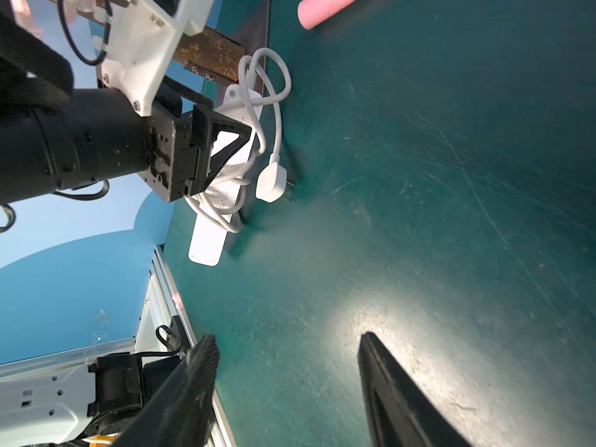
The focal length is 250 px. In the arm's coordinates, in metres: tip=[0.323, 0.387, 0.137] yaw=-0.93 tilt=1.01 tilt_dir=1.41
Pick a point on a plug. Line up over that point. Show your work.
Plug: pixel (270, 185)
Going straight down, the gripper lands at: (414, 312)
Offset right in the picture ≈ -0.117 m
Offset up in the picture ≈ 0.104 m
Picture right, in the arm's axes = (cos(yaw), sin(yaw)) = (cos(-0.93), sin(-0.93)) = (0.598, -0.802)
Picture up, in the arm's axes = (-sin(yaw), cos(yaw)) = (0.802, 0.598)
Move = offset right × picture right + offset up × picture up = -0.117 × (0.598, -0.802) + 0.104 × (0.802, 0.598) = (0.013, 0.156) m
Goal = tip + move = (0.323, 0.387) + (0.013, 0.156) = (0.336, 0.543) m
Distance to move = √(0.013² + 0.156²) = 0.157 m
Lined up before moving (within 0.02 m)? 0.157 ≥ 0.02, so no
